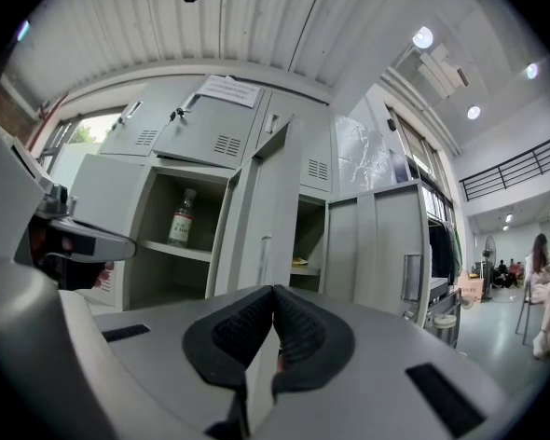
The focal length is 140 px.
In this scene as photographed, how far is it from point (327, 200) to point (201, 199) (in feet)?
1.76

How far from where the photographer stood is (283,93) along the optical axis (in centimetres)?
48.5

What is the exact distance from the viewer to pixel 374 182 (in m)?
0.59

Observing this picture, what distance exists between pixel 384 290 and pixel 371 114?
7.624 feet

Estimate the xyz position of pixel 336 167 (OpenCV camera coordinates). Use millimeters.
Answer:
(219, -186, 458)

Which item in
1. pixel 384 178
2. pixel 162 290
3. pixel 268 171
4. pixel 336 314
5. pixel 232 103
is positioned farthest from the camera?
pixel 384 178

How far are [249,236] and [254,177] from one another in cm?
10.2

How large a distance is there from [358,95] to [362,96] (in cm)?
4.2

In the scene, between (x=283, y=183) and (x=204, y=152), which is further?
(x=204, y=152)

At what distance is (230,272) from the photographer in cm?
19.6

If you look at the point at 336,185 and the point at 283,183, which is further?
the point at 336,185

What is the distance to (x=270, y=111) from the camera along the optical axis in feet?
1.46

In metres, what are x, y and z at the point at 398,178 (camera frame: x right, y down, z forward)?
(1.395, -0.462, 1.258)

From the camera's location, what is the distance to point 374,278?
10.21 inches

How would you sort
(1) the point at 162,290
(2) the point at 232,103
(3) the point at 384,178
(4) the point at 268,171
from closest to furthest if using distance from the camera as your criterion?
(4) the point at 268,171 < (2) the point at 232,103 < (1) the point at 162,290 < (3) the point at 384,178

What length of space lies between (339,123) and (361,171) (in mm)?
289

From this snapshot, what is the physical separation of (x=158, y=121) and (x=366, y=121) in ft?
6.79

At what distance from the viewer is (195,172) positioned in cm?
34.6

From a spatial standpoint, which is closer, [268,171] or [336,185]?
[268,171]

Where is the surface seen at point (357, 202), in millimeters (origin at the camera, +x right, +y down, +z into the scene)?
(216, -44, 338)

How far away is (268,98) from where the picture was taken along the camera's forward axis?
45.8 cm

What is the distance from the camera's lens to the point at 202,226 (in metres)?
0.66

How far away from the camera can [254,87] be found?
1.482 feet
